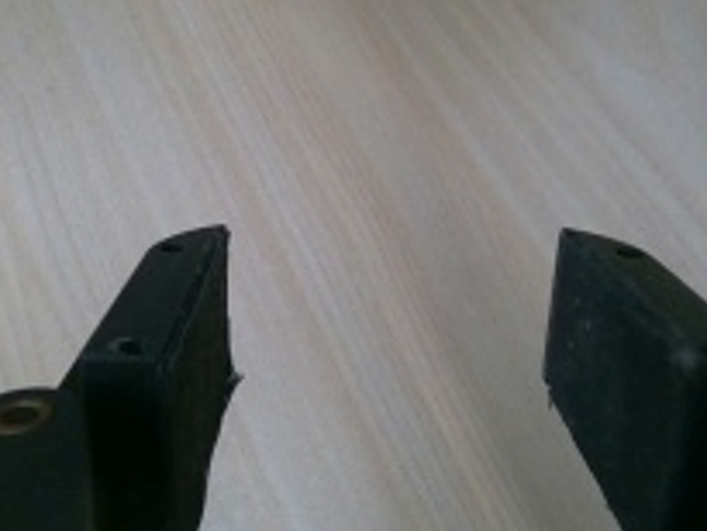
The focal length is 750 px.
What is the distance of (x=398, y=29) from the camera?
0.20m

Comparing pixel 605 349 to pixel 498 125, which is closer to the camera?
pixel 605 349

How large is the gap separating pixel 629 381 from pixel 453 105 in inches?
4.88

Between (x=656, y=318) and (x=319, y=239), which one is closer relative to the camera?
(x=656, y=318)

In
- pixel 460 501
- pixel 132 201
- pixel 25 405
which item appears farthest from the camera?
pixel 132 201

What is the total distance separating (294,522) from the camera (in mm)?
182

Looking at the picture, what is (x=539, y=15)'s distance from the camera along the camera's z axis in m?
0.20

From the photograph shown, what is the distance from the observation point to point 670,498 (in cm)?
7.6

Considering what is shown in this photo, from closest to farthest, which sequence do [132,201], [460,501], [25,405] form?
[25,405]
[460,501]
[132,201]

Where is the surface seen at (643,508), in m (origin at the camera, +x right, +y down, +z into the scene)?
(0.030, 0.025, 0.080)

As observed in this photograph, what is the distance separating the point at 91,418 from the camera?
0.07m

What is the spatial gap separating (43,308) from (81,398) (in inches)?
5.54

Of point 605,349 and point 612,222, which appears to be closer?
point 605,349

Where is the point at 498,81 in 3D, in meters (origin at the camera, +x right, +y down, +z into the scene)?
(0.037, -0.048, 0.193)

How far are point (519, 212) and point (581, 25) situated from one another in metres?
0.05

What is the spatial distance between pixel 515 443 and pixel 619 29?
0.350 ft

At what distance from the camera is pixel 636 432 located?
0.267 ft

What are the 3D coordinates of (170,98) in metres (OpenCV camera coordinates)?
(-0.051, -0.047, 0.205)

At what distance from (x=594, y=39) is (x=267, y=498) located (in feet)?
0.46

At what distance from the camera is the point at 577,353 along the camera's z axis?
9.5 centimetres

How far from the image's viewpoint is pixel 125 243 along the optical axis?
19.9 cm

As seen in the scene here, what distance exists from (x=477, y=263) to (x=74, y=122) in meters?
0.12

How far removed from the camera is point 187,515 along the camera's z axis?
0.08 meters
